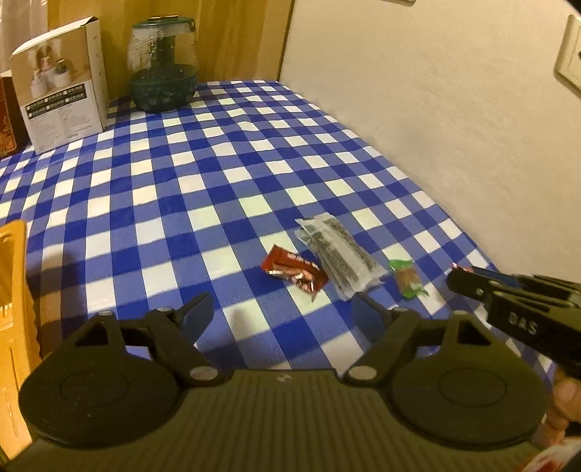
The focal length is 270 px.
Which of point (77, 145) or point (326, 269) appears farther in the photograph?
point (77, 145)

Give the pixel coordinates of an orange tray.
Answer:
[13, 291]

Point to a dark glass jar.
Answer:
(163, 67)

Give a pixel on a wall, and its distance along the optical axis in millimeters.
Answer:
(436, 127), 304 millimeters

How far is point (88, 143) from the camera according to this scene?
31.4 cm

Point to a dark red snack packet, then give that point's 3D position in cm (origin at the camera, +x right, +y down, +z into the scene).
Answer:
(294, 271), at (0.9, 3.3, 21.3)

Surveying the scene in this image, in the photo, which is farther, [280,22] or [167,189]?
[280,22]

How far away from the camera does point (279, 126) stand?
405 mm

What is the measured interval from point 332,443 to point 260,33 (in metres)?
0.635

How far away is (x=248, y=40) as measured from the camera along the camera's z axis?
47.3 centimetres

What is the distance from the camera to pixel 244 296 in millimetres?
205

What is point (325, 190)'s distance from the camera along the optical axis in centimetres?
31.3

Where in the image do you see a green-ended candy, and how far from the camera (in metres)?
(407,280), 0.224 metres

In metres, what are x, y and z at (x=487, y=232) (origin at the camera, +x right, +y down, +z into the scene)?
(0.261, 0.004, 0.275)

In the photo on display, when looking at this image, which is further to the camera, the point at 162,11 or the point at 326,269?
the point at 162,11

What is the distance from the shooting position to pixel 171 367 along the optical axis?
6.2 cm

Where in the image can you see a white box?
[64,98]

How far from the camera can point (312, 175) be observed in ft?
1.075

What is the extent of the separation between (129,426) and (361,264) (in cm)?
20.3

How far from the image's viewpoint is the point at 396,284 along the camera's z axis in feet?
0.765

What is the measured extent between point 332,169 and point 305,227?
14.1cm

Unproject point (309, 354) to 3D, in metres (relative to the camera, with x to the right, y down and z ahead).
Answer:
(0.019, 0.089, 0.180)

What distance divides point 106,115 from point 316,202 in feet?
1.286
